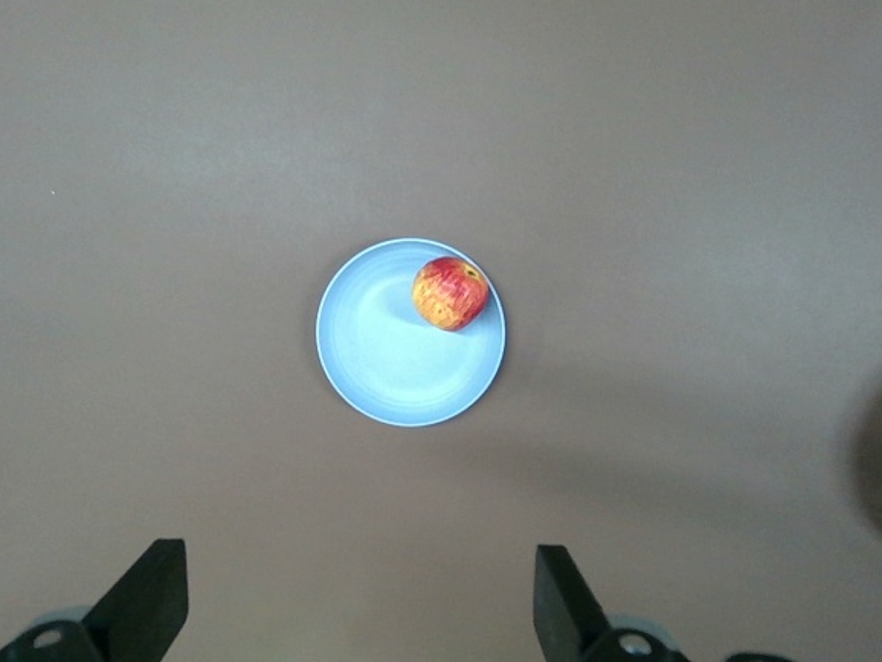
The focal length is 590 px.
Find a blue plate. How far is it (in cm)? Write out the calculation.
Pixel: (380, 366)
Opposite edges: (316, 332), (504, 332)
Apparent size = 504 - 316 = 188 px
Actual size ≈ 19.9 cm
Depth = focal length * actual size / apparent size = 590 * 19.9 / 188 = 62.5 cm
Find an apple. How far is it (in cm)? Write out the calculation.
Pixel: (450, 293)
Opposite edges: (423, 267), (474, 318)
Apparent size = sqrt((474 - 423)^2 + (318 - 267)^2) = 72 px
Actual size ≈ 7.0 cm
Depth = focal length * actual size / apparent size = 590 * 7.0 / 72 = 57.4 cm
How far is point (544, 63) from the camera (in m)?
0.599
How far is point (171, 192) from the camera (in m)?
0.650
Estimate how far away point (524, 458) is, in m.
0.661
